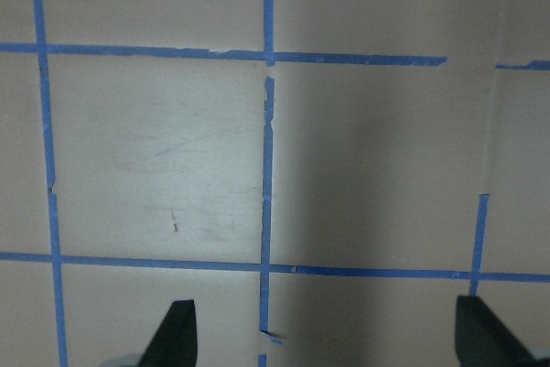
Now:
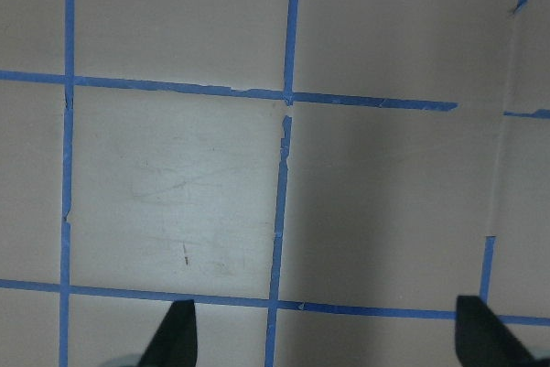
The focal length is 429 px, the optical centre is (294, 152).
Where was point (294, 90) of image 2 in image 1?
[275, 49]
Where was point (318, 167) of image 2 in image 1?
[304, 129]
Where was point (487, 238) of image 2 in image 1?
[480, 196]
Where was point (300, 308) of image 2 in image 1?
[292, 271]
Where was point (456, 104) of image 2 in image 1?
[445, 59]
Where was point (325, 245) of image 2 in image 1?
[314, 208]
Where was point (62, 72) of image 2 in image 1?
[34, 41]
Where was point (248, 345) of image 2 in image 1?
[241, 308]
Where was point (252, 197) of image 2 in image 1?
[237, 162]
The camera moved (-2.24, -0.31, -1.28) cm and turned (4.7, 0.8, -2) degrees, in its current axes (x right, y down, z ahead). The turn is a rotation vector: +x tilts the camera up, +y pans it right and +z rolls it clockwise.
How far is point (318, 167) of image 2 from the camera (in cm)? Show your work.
Same point in image 1: (304, 129)
Lens distortion: small
Corrected for the turn = (304, 129) rotated by (-4.7, -0.8, 2) degrees = (298, 164)
Shift in x = 298 − 318 = -20 px
Pixels from centre = 298 − 294 = 4 px
Depth = (focal length × move right − pixels from centre × move ahead) ÷ shift = (429 × (-2.24) − 4 × (-1.28)) ÷ (-20) = (-960.96 − (-5.12)) ÷ (-20) = -955.84 ÷ (-20) = 47.8 cm
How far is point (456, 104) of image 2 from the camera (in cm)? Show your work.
Same point in image 1: (445, 59)
Lens distortion: small
Corrected for the turn = (445, 59) rotated by (-4.7, -0.8, 2) degrees = (439, 101)
Shift in x = 439 − 456 = -17 px
Pixels from centre = 439 − 294 = 145 px
Depth = (focal length × move right − pixels from centre × move ahead) ÷ shift = (429 × (-2.24) − 145 × (-1.28)) ÷ (-17) = (-960.96 − (-185.6)) ÷ (-17) = -775.36 ÷ (-17) = 45.6 cm
